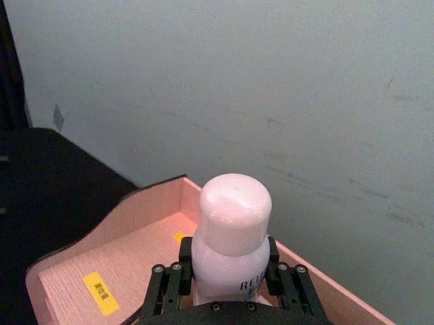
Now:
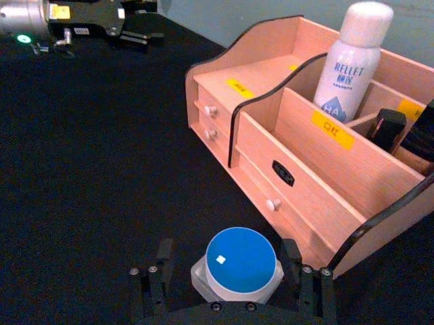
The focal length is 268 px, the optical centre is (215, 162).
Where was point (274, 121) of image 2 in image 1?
out of view
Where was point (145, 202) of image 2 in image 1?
out of view
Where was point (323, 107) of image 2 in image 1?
out of view
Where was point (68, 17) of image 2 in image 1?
out of view
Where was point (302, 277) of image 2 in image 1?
on the gripper
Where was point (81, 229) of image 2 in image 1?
out of view
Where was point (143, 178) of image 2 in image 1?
out of view
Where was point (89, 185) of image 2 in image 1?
out of view
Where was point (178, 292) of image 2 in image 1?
out of view
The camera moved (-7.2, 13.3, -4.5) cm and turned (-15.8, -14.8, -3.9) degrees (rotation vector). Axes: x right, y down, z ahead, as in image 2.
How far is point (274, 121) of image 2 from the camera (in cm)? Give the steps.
Match in image 1: out of view, so can't triangulate
Depth ≈ 32.1 cm
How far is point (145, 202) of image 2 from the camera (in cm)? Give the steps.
Match in image 1: out of view, so can't triangulate
Depth ≈ 30.7 cm
